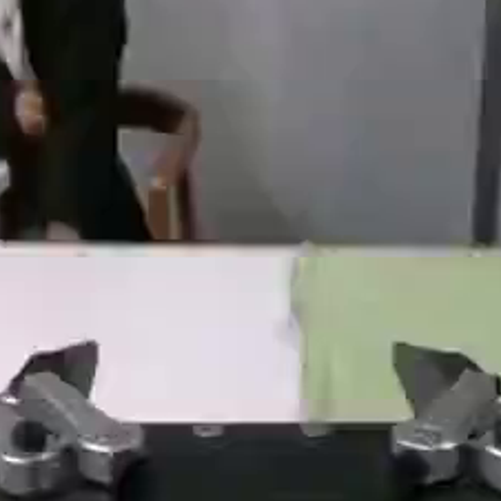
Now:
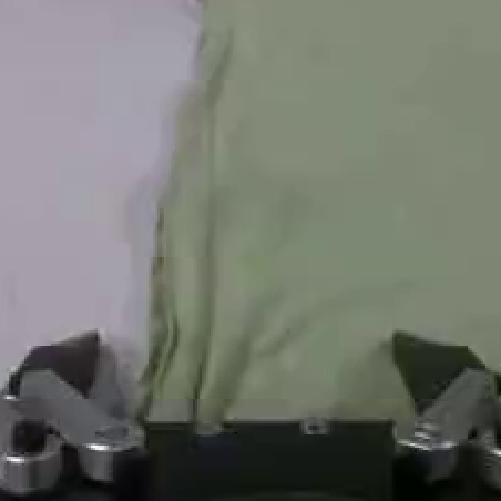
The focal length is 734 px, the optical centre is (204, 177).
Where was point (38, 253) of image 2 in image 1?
out of view
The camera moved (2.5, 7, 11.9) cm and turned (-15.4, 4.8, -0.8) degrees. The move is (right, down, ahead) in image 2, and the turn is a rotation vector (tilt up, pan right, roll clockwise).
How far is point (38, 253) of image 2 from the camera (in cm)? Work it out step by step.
Match in image 1: out of view, so can't triangulate
Estimated depth ≈ 26.9 cm
